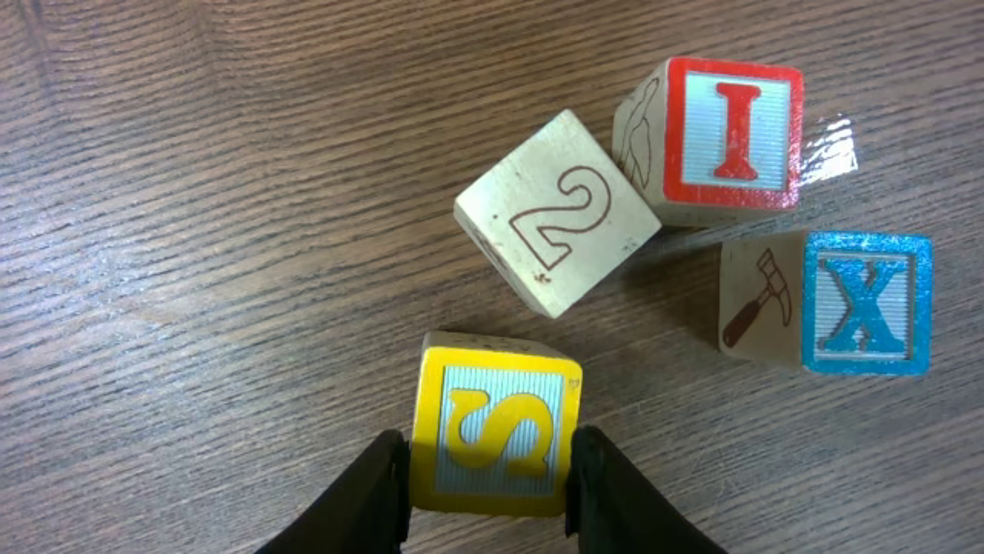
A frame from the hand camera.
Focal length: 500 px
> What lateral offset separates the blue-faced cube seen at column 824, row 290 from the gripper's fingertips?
Right: 6.8 centimetres.
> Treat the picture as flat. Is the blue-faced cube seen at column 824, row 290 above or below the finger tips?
Above.
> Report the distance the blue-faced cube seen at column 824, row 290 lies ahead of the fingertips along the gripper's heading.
About 1.9 centimetres.
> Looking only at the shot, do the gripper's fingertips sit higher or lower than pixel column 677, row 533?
Higher.
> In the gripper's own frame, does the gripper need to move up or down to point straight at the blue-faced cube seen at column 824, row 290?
Up.
